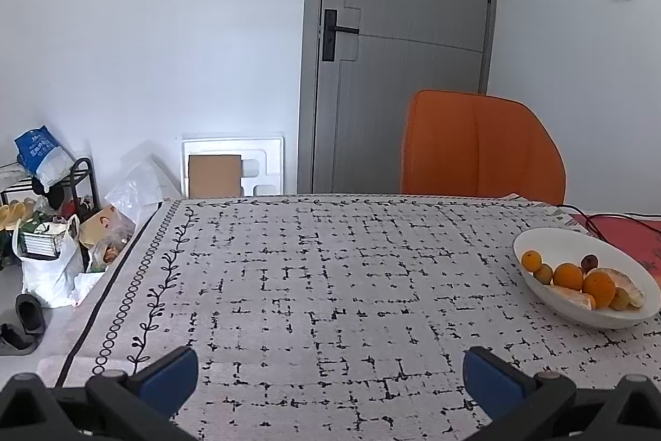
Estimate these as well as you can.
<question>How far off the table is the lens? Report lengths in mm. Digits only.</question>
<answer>240</answer>
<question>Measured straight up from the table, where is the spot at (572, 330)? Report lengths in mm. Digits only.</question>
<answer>0</answer>
